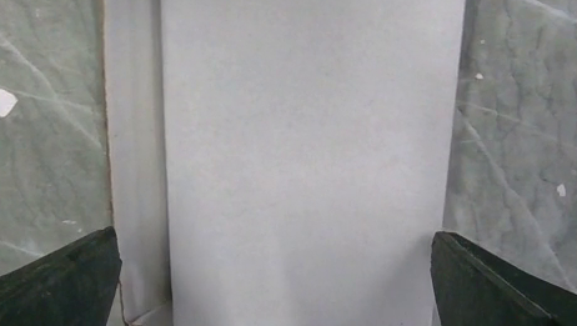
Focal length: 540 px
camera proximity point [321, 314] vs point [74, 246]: point [74, 246]
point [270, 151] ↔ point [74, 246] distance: 2.1 inches
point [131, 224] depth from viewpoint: 6.3 inches
